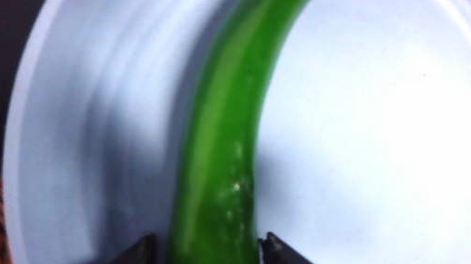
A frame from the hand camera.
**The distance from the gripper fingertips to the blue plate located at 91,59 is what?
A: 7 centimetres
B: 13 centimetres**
A

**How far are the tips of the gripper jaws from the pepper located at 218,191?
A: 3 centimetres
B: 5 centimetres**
A

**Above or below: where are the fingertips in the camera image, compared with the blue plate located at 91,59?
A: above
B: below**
B

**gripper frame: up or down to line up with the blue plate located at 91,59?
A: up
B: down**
A

